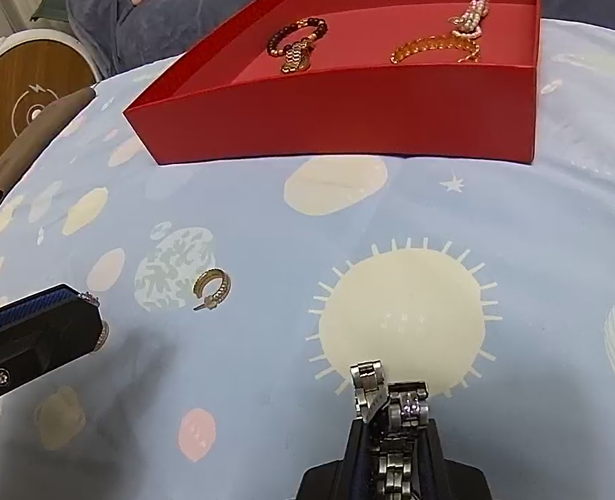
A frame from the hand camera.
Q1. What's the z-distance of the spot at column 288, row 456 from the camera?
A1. 12.6 cm

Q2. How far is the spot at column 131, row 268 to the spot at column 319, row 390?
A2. 13.6 cm

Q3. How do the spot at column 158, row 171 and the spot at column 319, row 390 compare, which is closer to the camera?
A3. the spot at column 319, row 390

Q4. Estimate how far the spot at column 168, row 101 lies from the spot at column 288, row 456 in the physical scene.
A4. 19.9 cm

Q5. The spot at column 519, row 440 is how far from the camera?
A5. 10.4 cm

